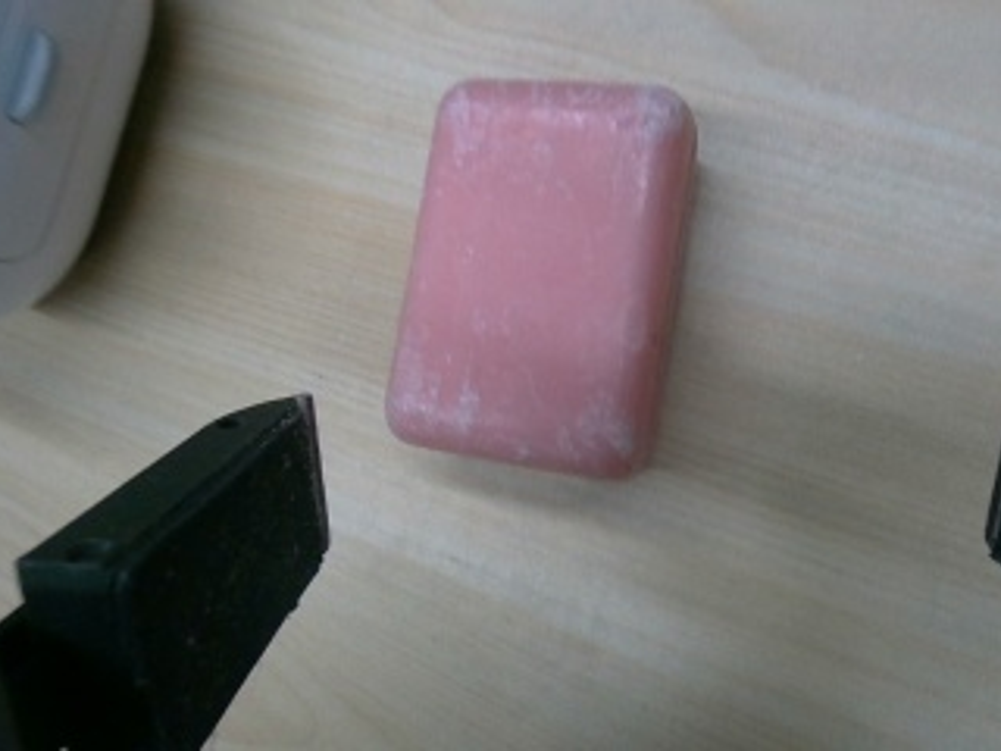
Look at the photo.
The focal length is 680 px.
Q1. The pink soap bar at <545, 273> — real length in centimeters? Round it.
A1. 8 cm

Q2. Check whether the pink soap bar at <545, 273> measures more than 4 cm from side to side. Return a boolean.
A2. true

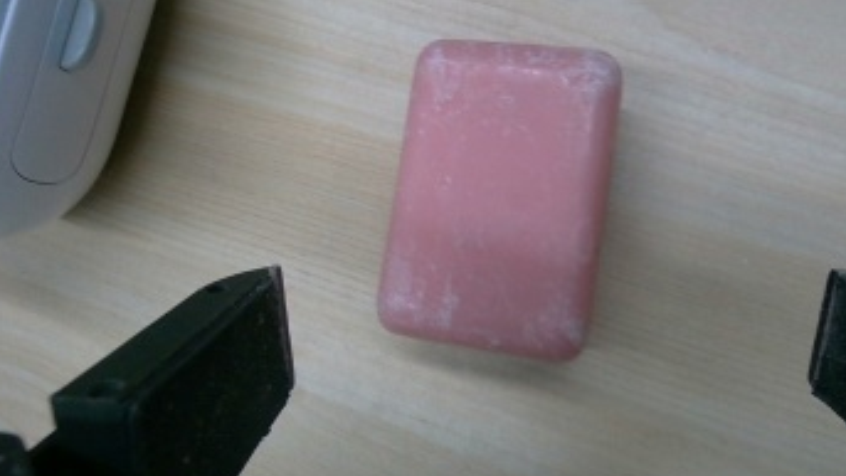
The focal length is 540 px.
Q3. The soap at <501, 198> — real length in centimeters? Round it.
A3. 7 cm

Q4. Check whether the soap at <501, 198> measures more than 2.2 cm from side to side. Return a boolean.
A4. true

